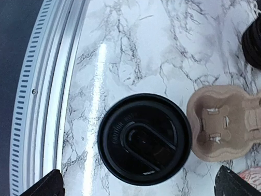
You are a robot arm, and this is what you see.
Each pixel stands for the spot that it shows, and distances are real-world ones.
Operator: distance from the point at column 1, row 72 to the point at column 185, row 94?
Robot: 38.8 centimeters
Operator: Does the lidded coffee cup at column 144, row 146 lie farther from the camera than the point at column 230, row 72? Write 1 for yes and 0 for no.
Robot: 0
Operator: Tell me the distance between the camera and the point at column 1, row 72.
Robot: 33.0 centimeters
